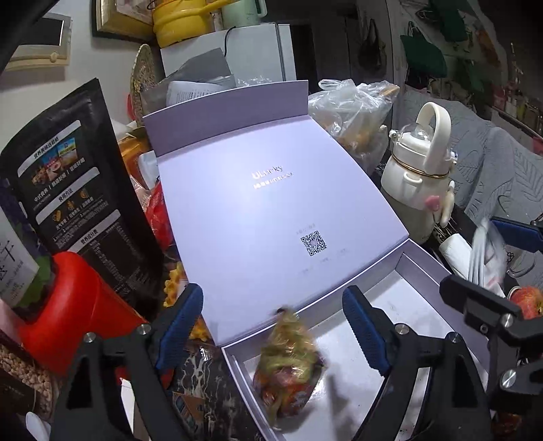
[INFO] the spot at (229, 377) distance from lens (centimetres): 16.4
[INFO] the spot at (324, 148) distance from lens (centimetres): 23.8
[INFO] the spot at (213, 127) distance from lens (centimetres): 22.5
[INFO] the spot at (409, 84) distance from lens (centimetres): 109.4
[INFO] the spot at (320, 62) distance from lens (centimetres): 252.9
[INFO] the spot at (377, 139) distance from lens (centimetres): 30.0
